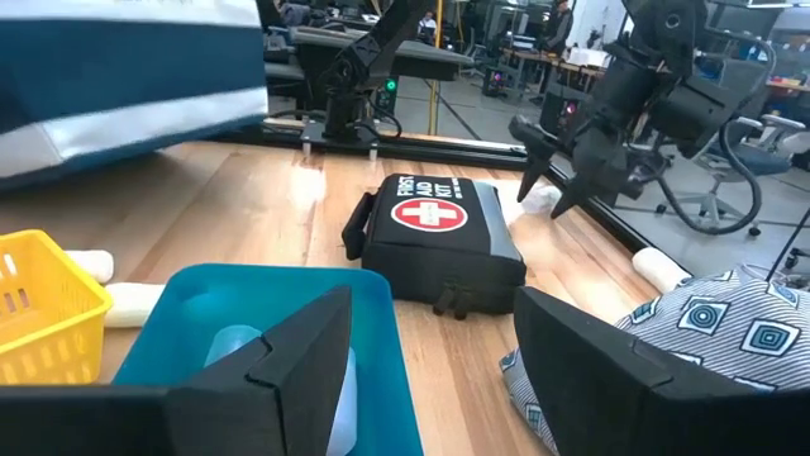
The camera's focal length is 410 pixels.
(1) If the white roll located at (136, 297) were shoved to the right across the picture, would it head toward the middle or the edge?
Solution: the middle
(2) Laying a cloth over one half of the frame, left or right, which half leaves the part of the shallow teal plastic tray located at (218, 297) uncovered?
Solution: right
